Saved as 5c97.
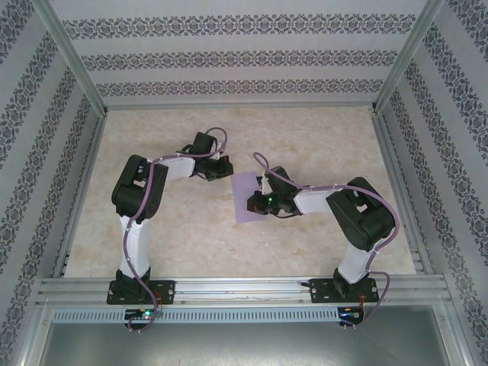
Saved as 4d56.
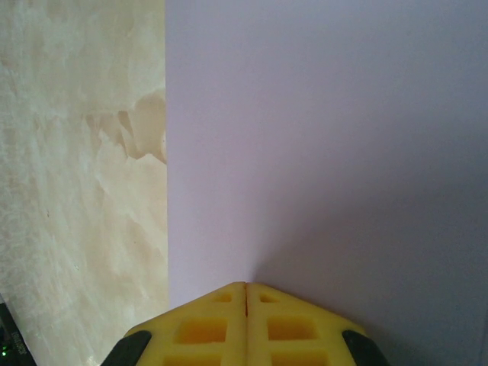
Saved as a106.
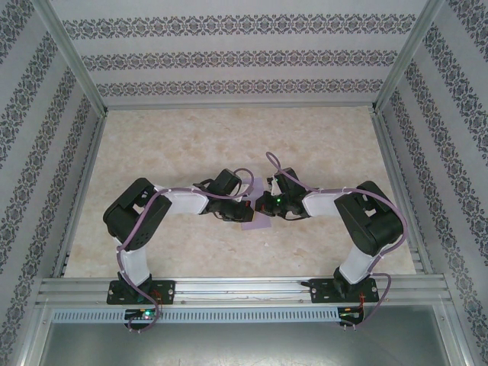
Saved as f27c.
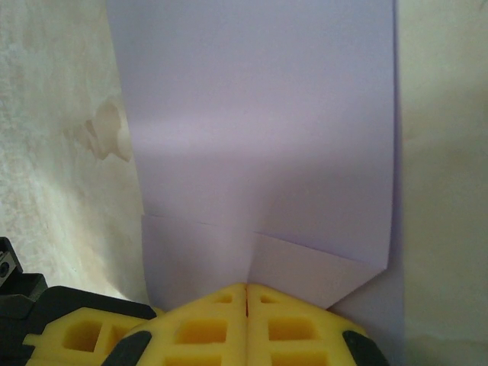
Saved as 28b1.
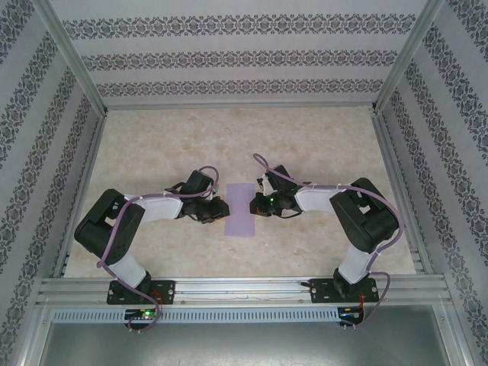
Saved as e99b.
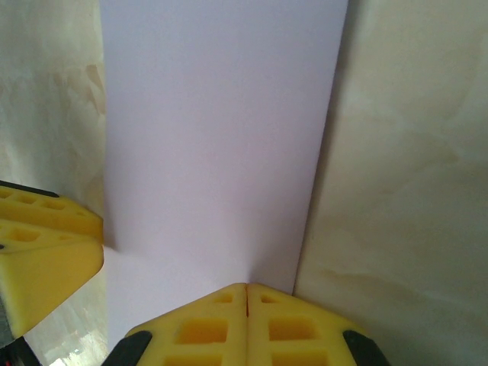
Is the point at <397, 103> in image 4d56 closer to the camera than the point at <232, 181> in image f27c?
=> yes
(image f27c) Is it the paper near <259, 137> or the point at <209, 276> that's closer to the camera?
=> paper near <259, 137>
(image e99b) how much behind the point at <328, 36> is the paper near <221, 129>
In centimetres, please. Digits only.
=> 2.4
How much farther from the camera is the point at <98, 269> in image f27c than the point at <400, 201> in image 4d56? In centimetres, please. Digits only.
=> 12.2
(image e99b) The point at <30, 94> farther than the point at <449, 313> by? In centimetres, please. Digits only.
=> 11.5
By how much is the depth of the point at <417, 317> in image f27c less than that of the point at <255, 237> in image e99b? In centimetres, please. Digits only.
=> 2.7
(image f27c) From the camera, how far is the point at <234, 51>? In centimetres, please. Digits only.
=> 8.0
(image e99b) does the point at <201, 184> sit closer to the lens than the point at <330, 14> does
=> no
